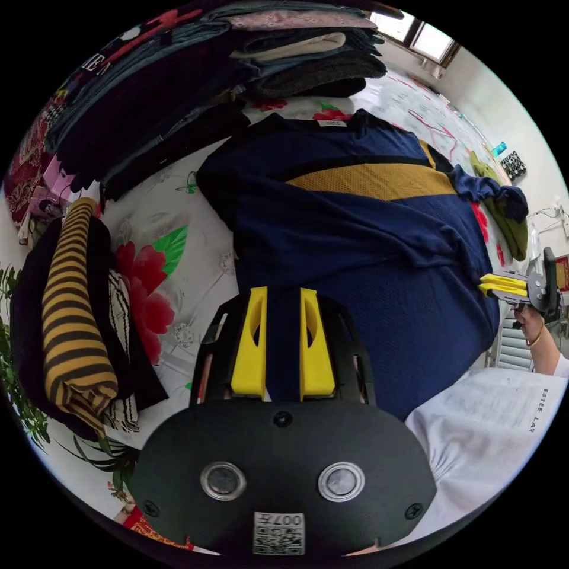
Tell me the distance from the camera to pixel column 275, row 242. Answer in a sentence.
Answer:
It's roughly 18.7cm from the lens.
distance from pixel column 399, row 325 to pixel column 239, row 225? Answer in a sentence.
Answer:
I get 24.5cm.
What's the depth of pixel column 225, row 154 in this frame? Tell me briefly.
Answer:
Roughly 20.8cm.
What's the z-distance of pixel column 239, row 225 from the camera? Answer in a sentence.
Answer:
It's 19.1cm away.
